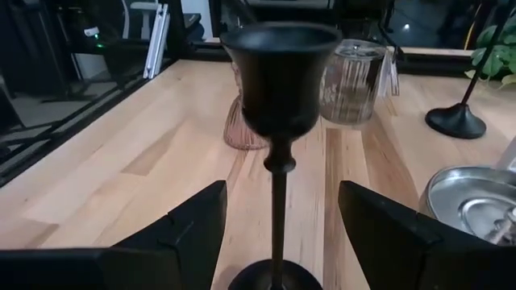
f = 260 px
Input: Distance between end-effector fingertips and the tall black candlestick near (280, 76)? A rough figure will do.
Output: 6 centimetres
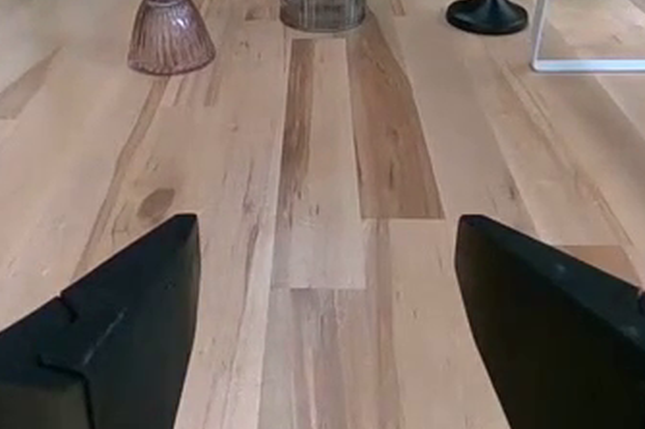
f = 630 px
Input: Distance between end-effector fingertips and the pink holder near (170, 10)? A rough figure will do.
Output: 39 centimetres
